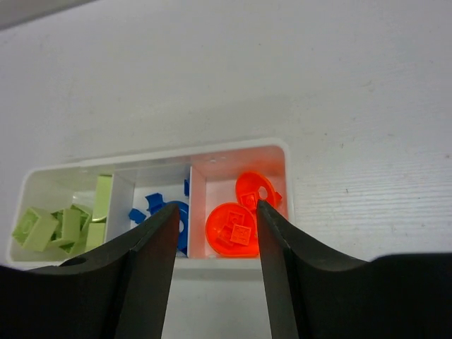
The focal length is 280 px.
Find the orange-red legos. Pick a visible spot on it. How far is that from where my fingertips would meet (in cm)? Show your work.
Where the fingertips would meet: pixel (217, 207), depth ~ 14.9 cm
Orange-red legos: pixel (236, 229), depth ~ 24.7 cm
Forward = object depth - fingertip depth = 24.7 - 14.9 = 9.8 cm
Right of the fingertips ~ 1.4 cm
Down from the fingertips ~ 3.2 cm
Total distance = sqrt(forward**2 + right**2 + down**2) = sqrt(9.8**2 + 1.4**2 + 3.2**2) = 10.4 cm
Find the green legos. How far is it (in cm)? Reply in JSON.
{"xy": [64, 226], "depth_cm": 26.9}
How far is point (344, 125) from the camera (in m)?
0.270
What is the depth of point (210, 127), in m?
0.313
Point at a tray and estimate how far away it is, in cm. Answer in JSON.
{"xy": [142, 161], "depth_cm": 25.3}
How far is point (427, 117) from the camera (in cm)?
24.9
